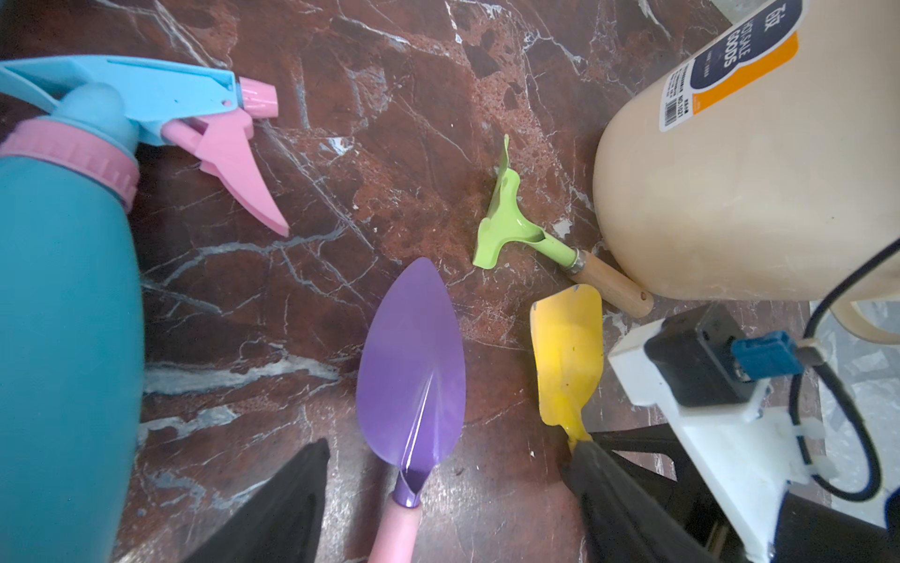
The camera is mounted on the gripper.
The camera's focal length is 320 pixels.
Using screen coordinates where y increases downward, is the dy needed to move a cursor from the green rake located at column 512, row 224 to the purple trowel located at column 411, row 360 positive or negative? positive
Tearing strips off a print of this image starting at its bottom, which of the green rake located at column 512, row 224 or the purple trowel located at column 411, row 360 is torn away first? the purple trowel
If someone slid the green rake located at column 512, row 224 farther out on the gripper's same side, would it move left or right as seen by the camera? right
